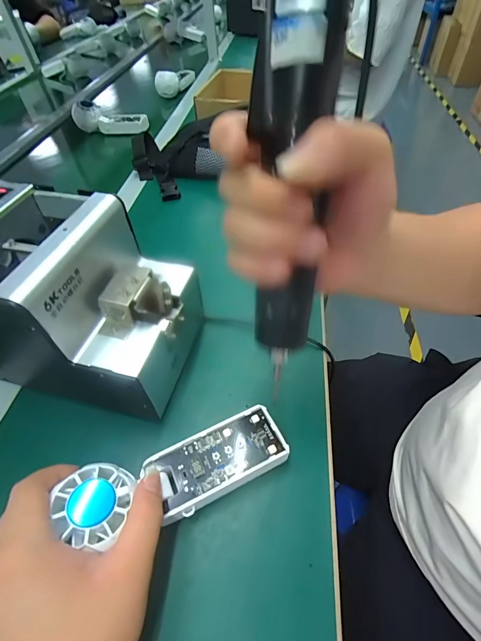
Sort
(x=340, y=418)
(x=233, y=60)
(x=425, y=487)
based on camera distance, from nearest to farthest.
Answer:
(x=425, y=487)
(x=340, y=418)
(x=233, y=60)

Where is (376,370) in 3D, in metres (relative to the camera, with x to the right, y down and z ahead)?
(0.233, 0.085, 0.555)

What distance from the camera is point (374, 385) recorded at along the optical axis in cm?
54.0

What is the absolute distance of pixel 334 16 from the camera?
15.9 centimetres

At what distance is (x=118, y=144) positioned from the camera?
2.442 feet

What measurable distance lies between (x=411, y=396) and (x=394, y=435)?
70mm

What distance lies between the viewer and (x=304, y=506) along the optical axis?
255 millimetres

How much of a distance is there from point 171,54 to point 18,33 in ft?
1.952

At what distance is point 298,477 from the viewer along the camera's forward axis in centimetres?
27.0

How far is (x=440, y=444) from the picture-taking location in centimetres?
31.4

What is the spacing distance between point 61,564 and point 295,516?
0.159m

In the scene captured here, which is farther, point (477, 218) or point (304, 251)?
point (477, 218)

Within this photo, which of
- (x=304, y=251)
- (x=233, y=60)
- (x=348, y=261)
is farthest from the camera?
(x=233, y=60)

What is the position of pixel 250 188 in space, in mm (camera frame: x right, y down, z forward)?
(5, -66, 163)

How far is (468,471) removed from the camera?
0.273 m

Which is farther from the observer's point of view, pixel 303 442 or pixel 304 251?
pixel 303 442

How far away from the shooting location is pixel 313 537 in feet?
0.786

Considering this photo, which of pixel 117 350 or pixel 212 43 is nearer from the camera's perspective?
pixel 117 350

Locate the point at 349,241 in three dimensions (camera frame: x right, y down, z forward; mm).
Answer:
(62, -45, 184)

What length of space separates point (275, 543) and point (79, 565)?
130 mm

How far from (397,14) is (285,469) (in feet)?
4.162

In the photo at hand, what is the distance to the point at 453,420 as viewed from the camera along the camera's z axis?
1.013 ft

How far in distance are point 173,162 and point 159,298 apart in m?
0.388
